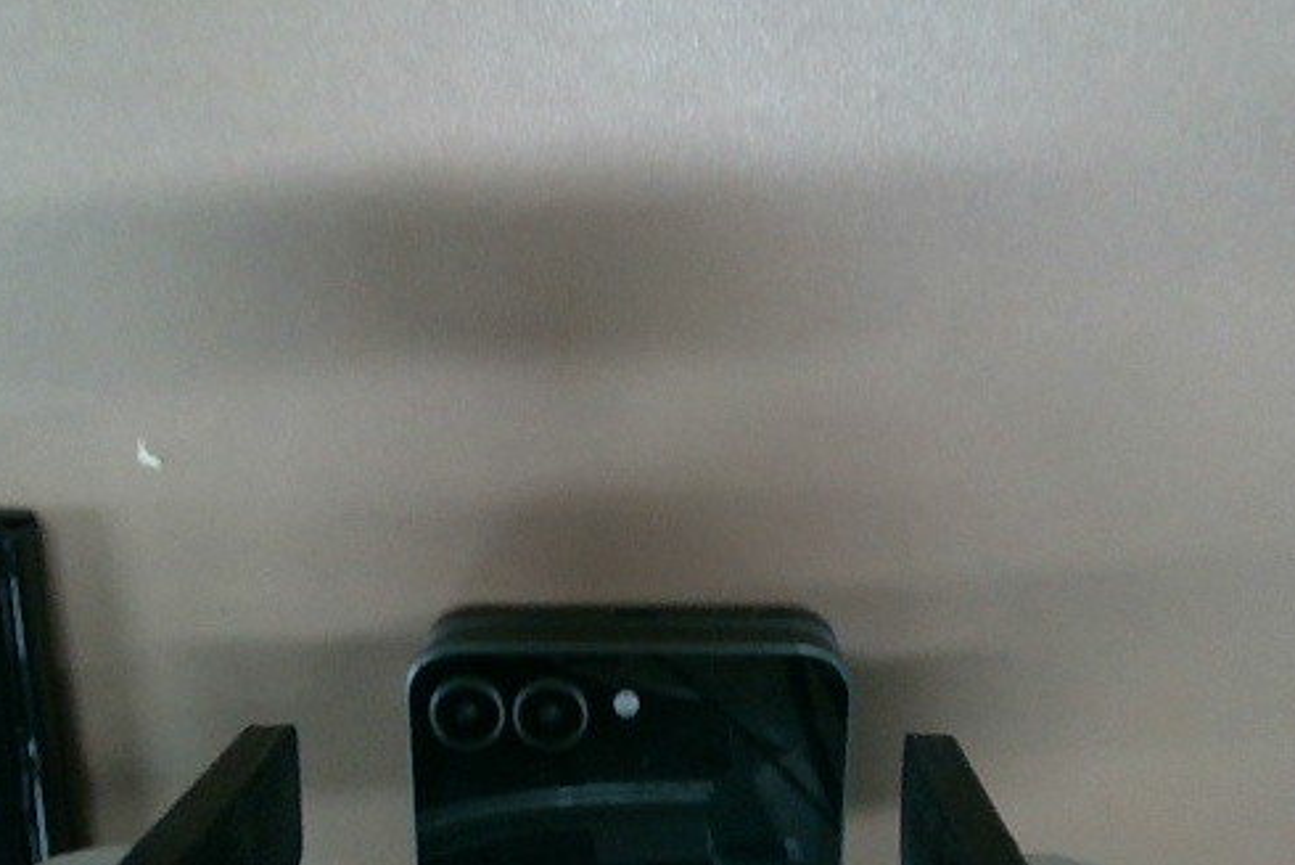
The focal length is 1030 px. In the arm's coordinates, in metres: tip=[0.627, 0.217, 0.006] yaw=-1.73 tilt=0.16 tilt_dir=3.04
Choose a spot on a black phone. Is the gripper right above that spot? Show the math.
Black phone: at (630, 797)
Spot straight below the gripper: (604, 756)
Offset right in the image ≈ 0.004 m
Offset up in the image ≈ -0.007 m
Image right, in the arm's axes = (cos(yaw), sin(yaw)) = (cos(-1.73), sin(-1.73)) = (-0.159, -0.987)
Image up, in the arm's axes = (-sin(yaw), cos(yaw)) = (0.987, -0.159)
Move = offset right × image right + offset up × image up = 0.004 × (-0.159, -0.987) + (-0.007) × (0.987, -0.159) = (-0.008, -0.003) m
New position = tip + move = (0.627, 0.217) + (-0.008, -0.003) = (0.619, 0.214) m
Distance to move = √((-0.008)² + (-0.003)²) = 0.009 m
Lined up (within 0.02 m)? 0.009 < 0.02, so yes
